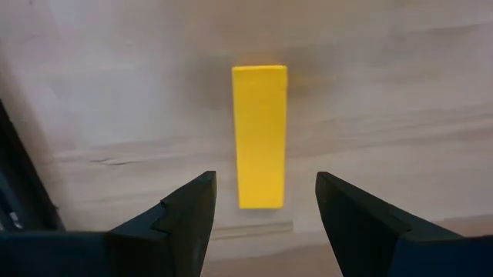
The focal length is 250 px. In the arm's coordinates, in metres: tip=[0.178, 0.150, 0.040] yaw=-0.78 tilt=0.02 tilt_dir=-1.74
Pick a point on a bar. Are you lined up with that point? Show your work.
Bar: pixel (259, 135)
Where the gripper would land: (265, 149)
Offset right in the image ≈ -0.003 m
Offset up in the image ≈ 0.009 m
Image right, in the arm's axes = (cos(yaw), sin(yaw)) = (cos(-0.78), sin(-0.78)) = (0.711, -0.703)
Image up, in the arm's axes = (-sin(yaw), cos(yaw)) = (0.703, 0.711)
Move = offset right × image right + offset up × image up = -0.003 × (0.711, -0.703) + 0.009 × (0.703, 0.711) = (0.004, 0.009) m
New position = tip + move = (0.178, 0.150) + (0.004, 0.009) = (0.182, 0.159) m
Length of the move = √(0.004² + 0.009²) = 0.010 m
Lined up (within 0.02 m)? 0.010 < 0.02, so yes
